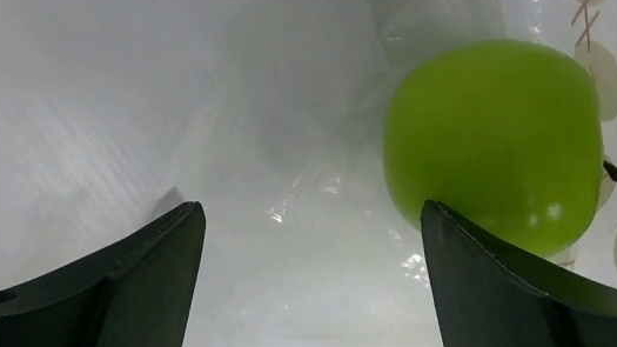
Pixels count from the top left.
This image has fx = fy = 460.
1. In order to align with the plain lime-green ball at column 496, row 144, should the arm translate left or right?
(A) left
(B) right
(B)
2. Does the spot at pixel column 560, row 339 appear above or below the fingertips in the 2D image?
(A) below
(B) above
(A)
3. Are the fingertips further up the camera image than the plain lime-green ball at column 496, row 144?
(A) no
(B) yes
(A)
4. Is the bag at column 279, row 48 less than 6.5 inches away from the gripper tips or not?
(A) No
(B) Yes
(B)
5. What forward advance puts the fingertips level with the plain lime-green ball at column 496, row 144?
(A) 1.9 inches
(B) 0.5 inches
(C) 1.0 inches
(B)
